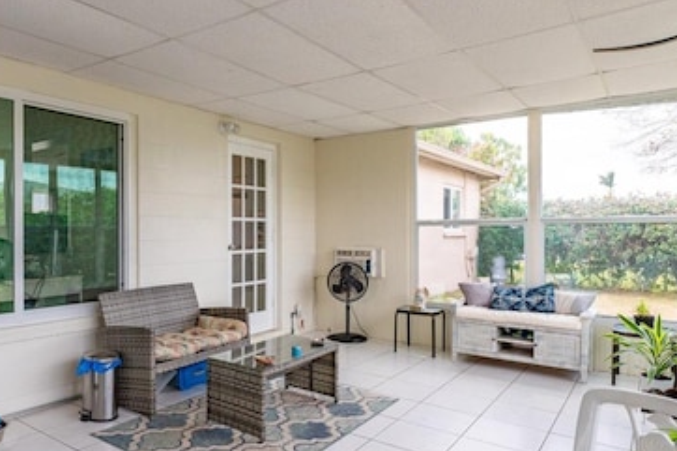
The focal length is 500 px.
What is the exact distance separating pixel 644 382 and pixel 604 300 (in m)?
0.79

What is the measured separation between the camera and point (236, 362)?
3405 millimetres

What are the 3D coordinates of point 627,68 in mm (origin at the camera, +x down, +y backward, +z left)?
(-1214, -4351, -2145)

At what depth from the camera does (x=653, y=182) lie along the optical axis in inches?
210

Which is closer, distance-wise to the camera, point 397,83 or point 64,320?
point 64,320

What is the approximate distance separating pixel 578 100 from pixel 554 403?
2.87 m

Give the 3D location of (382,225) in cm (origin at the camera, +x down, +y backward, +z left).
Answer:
(0, -640, -47)

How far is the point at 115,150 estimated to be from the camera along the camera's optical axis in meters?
4.10

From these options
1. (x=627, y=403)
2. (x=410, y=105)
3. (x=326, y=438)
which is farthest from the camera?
(x=410, y=105)

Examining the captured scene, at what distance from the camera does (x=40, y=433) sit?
9.86 feet

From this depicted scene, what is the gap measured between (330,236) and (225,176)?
6.49ft

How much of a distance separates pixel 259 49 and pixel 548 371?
13.7 ft

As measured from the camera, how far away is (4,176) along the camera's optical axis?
3.25 meters

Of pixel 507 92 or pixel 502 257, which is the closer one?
pixel 507 92

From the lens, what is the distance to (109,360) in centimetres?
335

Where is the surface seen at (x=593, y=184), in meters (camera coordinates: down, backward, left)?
(-0.41, -5.50, -2.42)

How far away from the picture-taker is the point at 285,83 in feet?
13.8

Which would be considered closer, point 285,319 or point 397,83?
point 397,83

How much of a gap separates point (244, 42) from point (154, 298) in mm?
2321

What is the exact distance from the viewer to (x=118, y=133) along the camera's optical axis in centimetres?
413

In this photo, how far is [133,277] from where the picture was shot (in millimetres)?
4173

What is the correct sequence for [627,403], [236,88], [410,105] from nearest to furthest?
[627,403]
[236,88]
[410,105]

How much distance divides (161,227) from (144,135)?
34.1 inches
